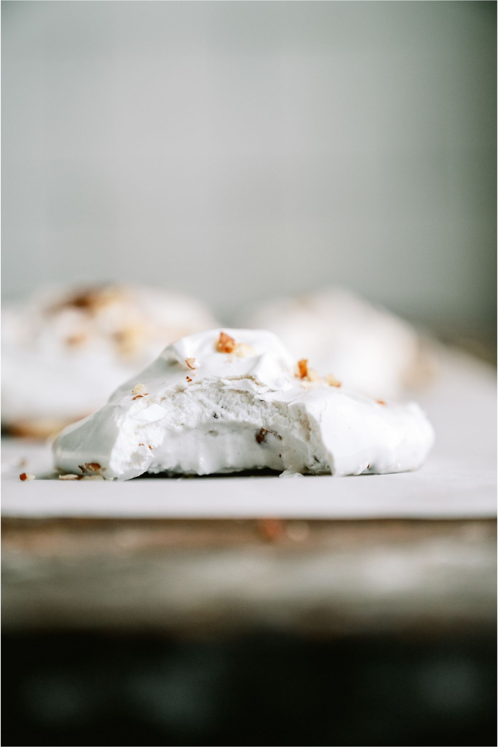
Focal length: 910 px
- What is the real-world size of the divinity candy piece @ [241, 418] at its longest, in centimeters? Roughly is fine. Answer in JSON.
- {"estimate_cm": 7}
